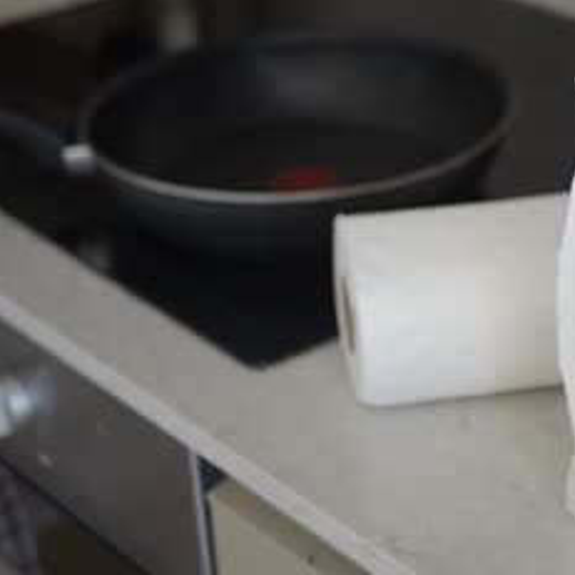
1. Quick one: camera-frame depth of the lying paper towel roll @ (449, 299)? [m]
It's 1.33m away.
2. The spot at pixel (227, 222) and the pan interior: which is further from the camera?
Probably the pan interior.
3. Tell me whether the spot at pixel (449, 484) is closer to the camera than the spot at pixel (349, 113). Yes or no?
yes
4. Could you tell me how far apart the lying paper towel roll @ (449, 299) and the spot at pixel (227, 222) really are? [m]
Approximately 0.19m.
